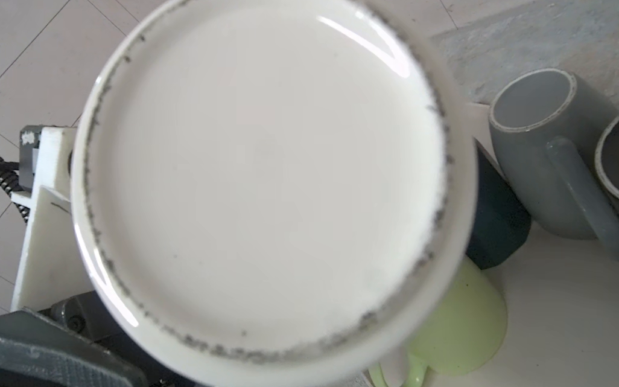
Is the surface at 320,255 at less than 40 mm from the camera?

No.

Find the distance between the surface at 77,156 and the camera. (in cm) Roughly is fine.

Depth: 6 cm.

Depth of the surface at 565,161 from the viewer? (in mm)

Looks like 274 mm.

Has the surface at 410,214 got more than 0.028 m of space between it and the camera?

Yes.

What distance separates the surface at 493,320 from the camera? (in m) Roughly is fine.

Roughly 0.32 m.

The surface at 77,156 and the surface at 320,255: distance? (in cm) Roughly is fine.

Roughly 4 cm.

